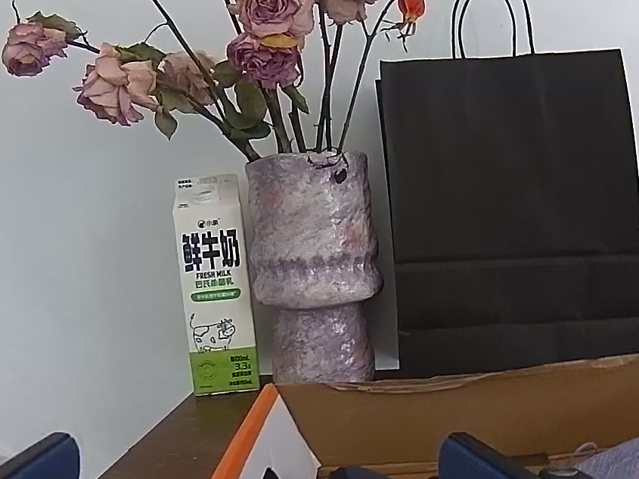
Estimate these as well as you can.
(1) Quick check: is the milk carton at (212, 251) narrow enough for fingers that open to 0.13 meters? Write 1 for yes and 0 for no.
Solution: 1
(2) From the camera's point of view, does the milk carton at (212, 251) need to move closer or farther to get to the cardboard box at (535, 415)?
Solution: closer
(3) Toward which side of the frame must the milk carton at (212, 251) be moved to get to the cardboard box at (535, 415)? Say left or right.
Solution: right
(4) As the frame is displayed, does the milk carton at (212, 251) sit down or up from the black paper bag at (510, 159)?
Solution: down
